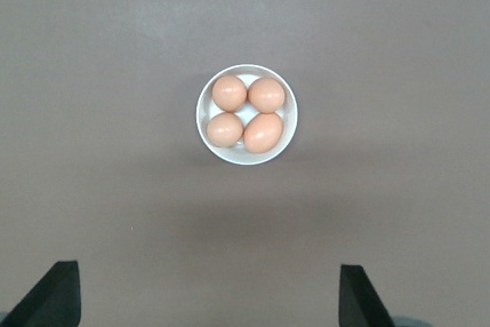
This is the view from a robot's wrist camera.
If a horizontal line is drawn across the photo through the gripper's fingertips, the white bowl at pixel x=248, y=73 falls above it.
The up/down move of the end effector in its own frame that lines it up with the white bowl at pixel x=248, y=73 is 6.3 cm up.
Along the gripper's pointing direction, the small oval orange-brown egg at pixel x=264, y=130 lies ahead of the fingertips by 36.2 cm.
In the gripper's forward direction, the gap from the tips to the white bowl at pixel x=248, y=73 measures 39.5 cm.
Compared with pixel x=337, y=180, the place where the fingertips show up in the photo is lower.
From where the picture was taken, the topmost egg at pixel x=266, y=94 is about 51.7 cm away.
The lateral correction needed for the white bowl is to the right.
